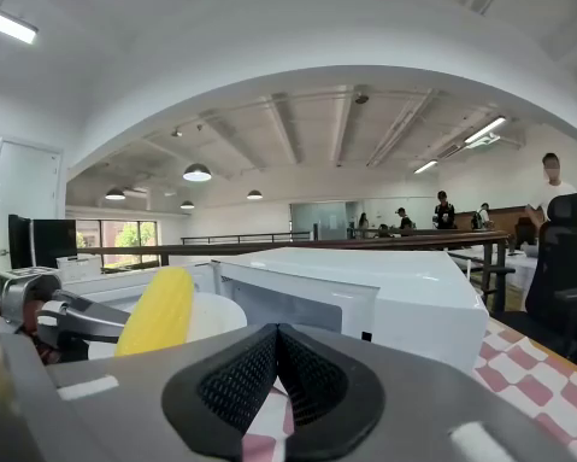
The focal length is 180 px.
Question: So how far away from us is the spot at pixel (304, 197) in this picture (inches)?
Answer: 195.3 in

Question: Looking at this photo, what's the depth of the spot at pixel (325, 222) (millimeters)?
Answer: 4992 mm

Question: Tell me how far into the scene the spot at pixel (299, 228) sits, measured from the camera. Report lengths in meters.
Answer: 5.042 m

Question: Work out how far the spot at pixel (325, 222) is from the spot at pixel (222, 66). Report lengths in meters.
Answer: 4.336 m

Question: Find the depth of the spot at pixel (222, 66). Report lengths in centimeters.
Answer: 106.7 cm

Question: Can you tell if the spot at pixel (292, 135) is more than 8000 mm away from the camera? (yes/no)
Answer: no

